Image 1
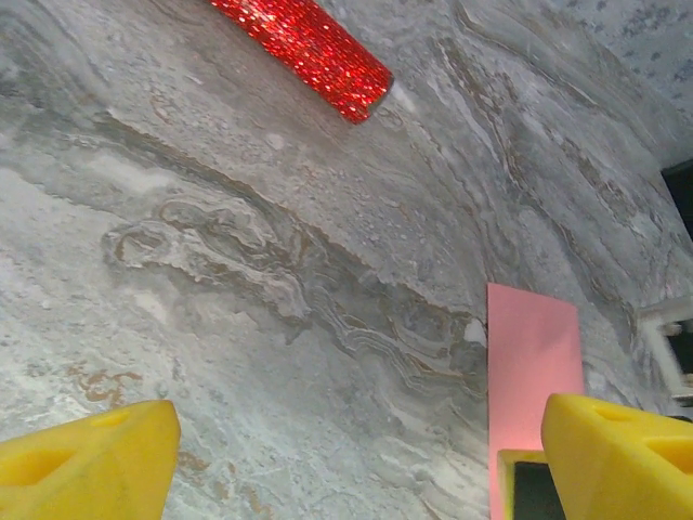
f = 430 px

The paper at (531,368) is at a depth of 30.6 centimeters.
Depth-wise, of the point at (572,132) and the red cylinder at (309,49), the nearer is the red cylinder at (309,49).
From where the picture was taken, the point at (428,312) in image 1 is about 27.3 centimeters away.
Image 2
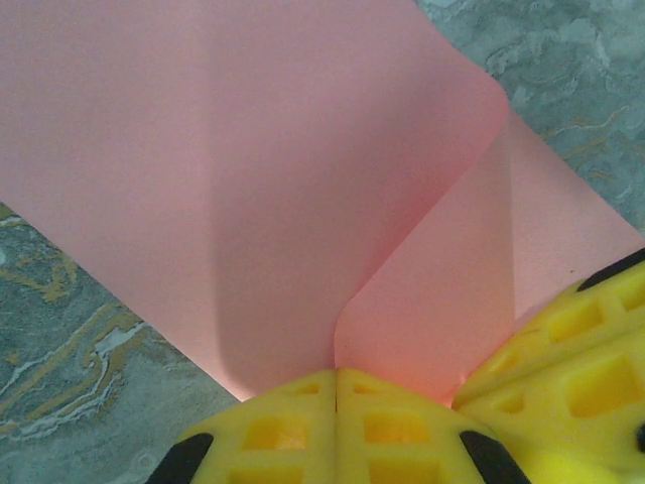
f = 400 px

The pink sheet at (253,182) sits 9.0 centimeters from the camera.
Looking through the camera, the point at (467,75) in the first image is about 35.9 centimeters away.
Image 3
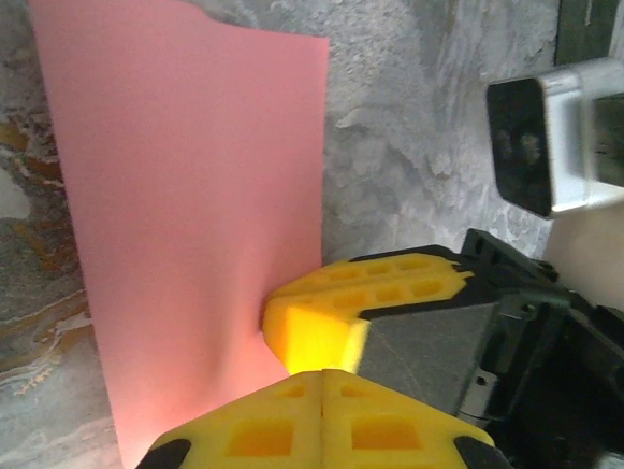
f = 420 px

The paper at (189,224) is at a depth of 10.5 centimeters.
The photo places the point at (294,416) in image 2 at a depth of 7.0 centimeters.
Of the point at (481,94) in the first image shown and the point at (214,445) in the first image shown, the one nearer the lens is the point at (214,445) in the first image shown.
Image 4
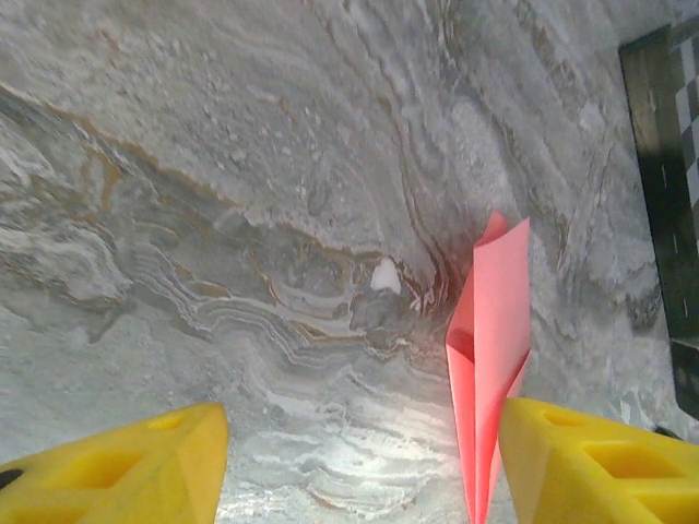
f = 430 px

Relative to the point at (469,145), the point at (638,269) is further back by 18.6 centimeters.
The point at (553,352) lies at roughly 33.9 centimeters from the camera.
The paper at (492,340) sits 26.1 centimeters from the camera.
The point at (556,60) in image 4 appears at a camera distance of 34.5 centimeters.
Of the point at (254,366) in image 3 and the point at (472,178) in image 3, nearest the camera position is the point at (254,366) in image 3.
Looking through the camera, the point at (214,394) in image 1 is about 19.7 centimeters away.
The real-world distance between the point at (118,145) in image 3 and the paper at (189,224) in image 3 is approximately 2.7 centimeters.
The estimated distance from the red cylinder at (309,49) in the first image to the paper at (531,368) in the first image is 25.9 centimeters.
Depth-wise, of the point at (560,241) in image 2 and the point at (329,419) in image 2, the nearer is the point at (329,419) in image 2.
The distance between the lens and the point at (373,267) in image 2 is 9.7 centimeters.
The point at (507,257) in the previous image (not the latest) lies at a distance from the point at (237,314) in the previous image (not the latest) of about 9.5 centimeters.
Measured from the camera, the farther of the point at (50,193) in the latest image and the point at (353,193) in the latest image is the point at (353,193) in the latest image.
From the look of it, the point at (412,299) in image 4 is 23.9 centimeters from the camera.
